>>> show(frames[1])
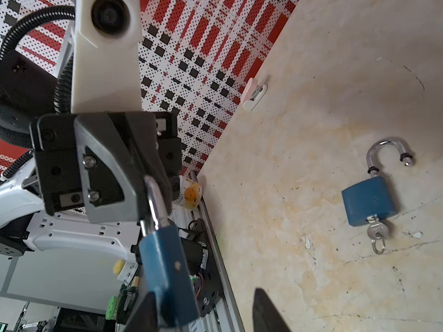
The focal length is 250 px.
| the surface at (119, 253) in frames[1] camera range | 43 cm |
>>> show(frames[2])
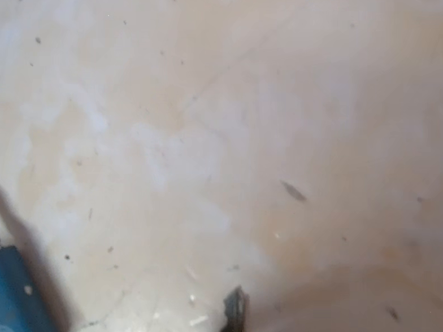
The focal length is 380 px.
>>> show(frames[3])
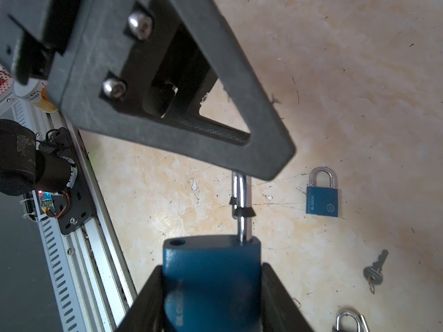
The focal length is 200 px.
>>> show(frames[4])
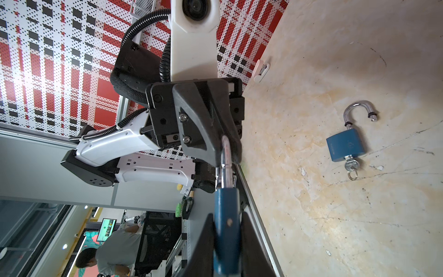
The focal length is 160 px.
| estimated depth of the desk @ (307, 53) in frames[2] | 9 cm |
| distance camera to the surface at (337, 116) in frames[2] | 9 cm |
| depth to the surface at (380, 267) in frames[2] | 9 cm |
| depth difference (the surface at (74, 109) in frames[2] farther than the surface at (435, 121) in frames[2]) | 3 cm |
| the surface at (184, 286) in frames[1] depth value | 9 cm |
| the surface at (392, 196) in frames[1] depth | 27 cm |
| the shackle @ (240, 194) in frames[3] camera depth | 9 cm |
